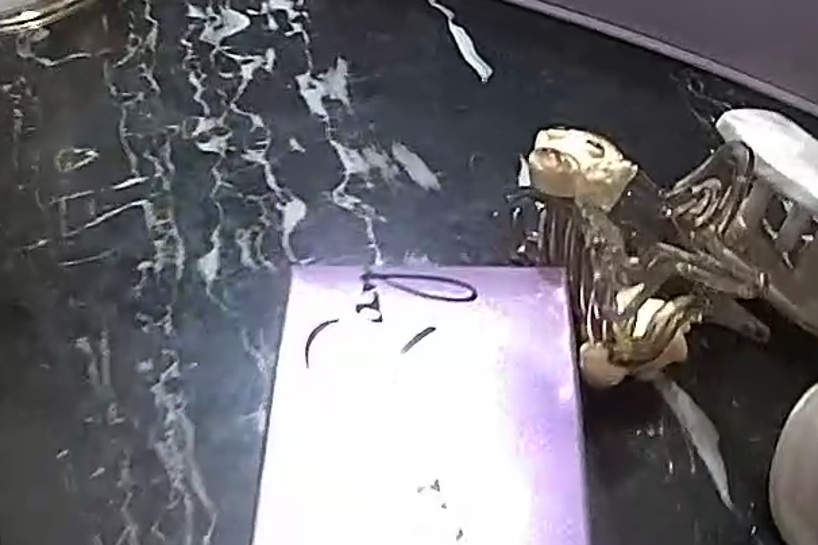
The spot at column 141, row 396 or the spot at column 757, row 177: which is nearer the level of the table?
the spot at column 141, row 396
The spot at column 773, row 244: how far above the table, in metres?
approximately 0.023 m
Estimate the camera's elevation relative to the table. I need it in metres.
approximately 0.126 m
